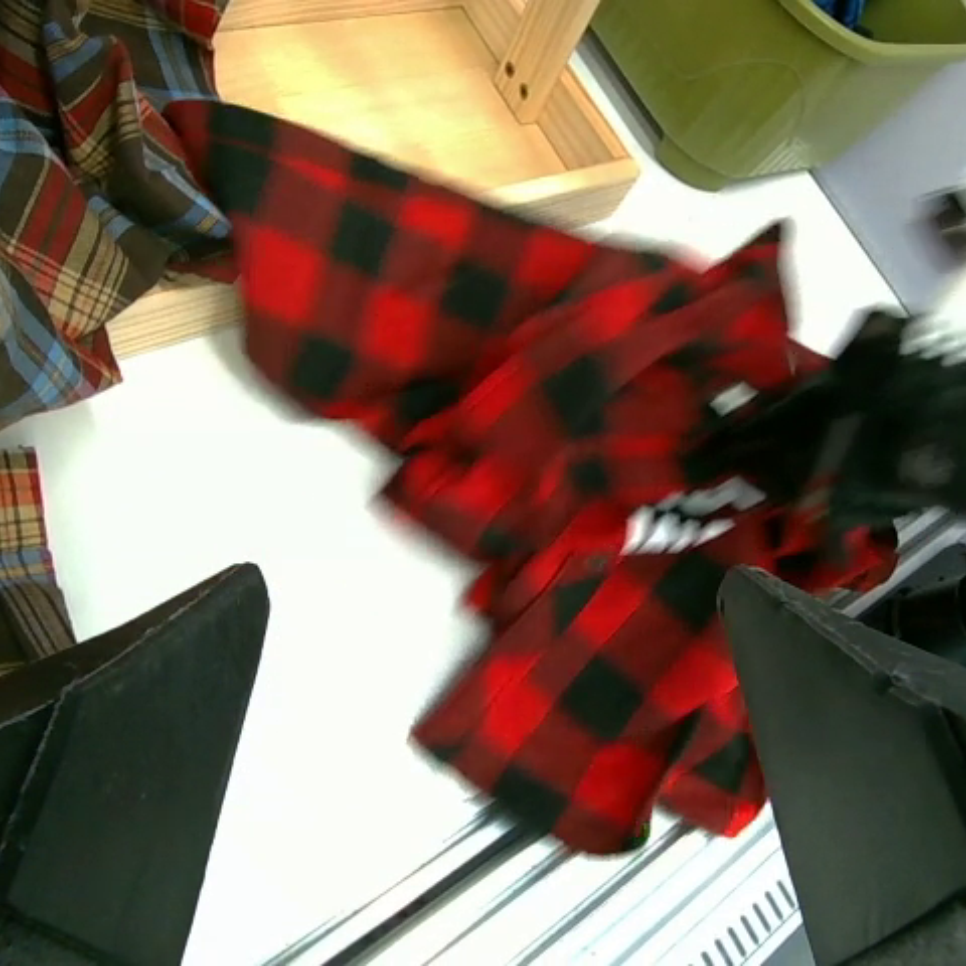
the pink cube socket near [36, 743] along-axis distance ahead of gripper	can't see any pink cube socket
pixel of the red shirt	[548, 463]
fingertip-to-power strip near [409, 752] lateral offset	no power strip in view
